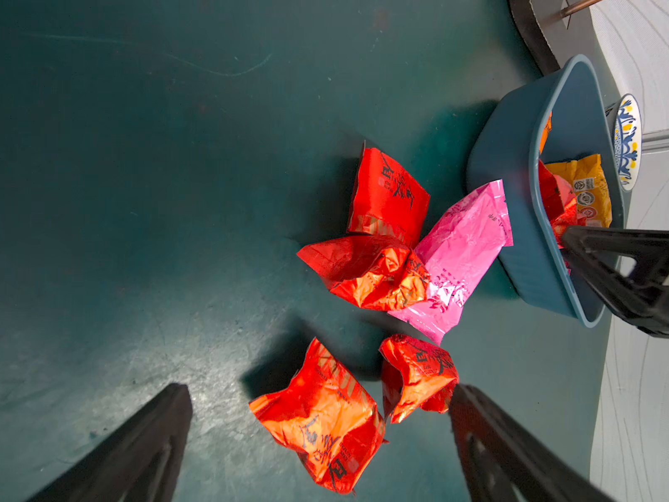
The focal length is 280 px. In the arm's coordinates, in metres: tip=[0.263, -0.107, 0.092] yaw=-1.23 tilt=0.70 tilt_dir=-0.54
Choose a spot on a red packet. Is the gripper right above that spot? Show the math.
Red packet: at (321, 417)
Spot straight below the gripper: (245, 330)
Gap right in the image ≈ 0.035 m
Gap up in the image ≈ -0.047 m
Image right, in the arm's axes = (cos(yaw), sin(yaw)) = (cos(-1.23), sin(-1.23)) = (0.334, -0.942)
Image up, in the arm's axes = (-sin(yaw), cos(yaw)) = (0.942, 0.334)
Move = gap right × image right + gap up × image up = 0.035 × (0.334, -0.942) + (-0.047) × (0.942, 0.334) = (-0.033, -0.049) m
Target = tip + move = (0.263, -0.107) + (-0.033, -0.049) = (0.230, -0.156) m
Length of the move = √((-0.033)² + (-0.049)²) = 0.059 m
Lined up (within 0.02 m)? 0.059 ≥ 0.02, so no
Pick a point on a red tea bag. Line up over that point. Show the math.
Red tea bag: at (419, 372)
Spot straight below the gripper: (245, 330)
Gap right in the image ≈ 0.099 m
Gap up in the image ≈ -0.031 m
Image right, in the arm's axes = (cos(yaw), sin(yaw)) = (cos(-1.23), sin(-1.23)) = (0.334, -0.942)
Image up, in the arm's axes = (-sin(yaw), cos(yaw)) = (0.942, 0.334)
Move = gap right × image right + gap up × image up = 0.099 × (0.334, -0.942) + (-0.031) × (0.942, 0.334) = (0.004, -0.104) m
Target = tip + move = (0.263, -0.107) + (0.004, -0.104) = (0.267, -0.211) m
Length of the move = √(0.004² + (-0.104)²) = 0.104 m
Lined up before the move (within 0.02 m)? 0.104 ≥ 0.02, so no
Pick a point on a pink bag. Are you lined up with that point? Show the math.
Pink bag: at (458, 252)
Spot straight below the gripper: (245, 330)
Gap right in the image ≈ 0.141 m
Gap up in the image ≈ 0.041 m
Image right, in the arm's axes = (cos(yaw), sin(yaw)) = (cos(-1.23), sin(-1.23)) = (0.334, -0.942)
Image up, in the arm's axes = (-sin(yaw), cos(yaw)) = (0.942, 0.334)
Move = gap right × image right + gap up × image up = 0.141 × (0.334, -0.942) + 0.041 × (0.942, 0.334) = (0.086, -0.119) m
Target = tip + move = (0.263, -0.107) + (0.086, -0.119) = (0.349, -0.226) m
Length of the move = √(0.086² + (-0.119)²) = 0.147 m
Lined up (within 0.02 m)? 0.147 ≥ 0.02, so no
